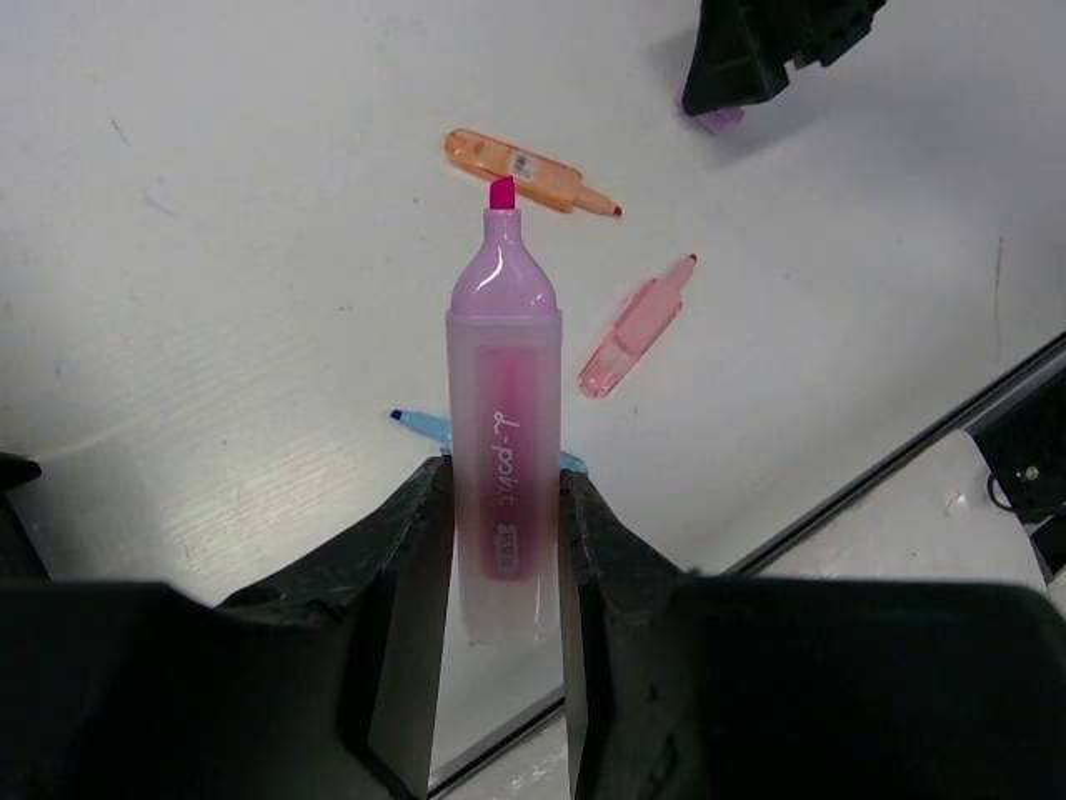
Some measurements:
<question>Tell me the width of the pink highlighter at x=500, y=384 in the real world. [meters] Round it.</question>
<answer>0.02 m</answer>
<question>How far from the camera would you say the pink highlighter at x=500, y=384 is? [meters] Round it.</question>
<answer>0.13 m</answer>
